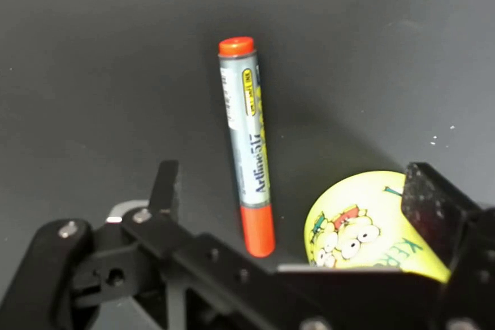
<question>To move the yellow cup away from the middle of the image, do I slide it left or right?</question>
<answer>Right.</answer>
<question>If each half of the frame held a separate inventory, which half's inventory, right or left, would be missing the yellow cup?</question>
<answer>Left.</answer>
